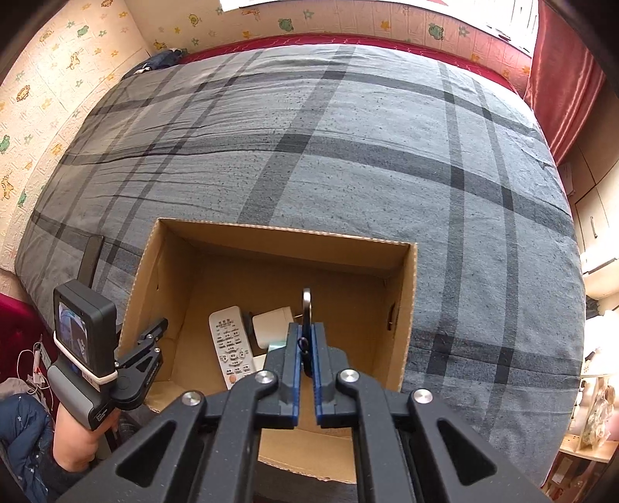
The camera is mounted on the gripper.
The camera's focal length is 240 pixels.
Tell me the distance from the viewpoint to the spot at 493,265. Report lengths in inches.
11.2 inches
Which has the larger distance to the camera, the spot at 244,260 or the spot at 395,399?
the spot at 244,260
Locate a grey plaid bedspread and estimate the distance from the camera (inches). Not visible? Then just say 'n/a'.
348,154, 15.0 inches
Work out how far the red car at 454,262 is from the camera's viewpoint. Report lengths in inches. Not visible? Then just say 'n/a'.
n/a
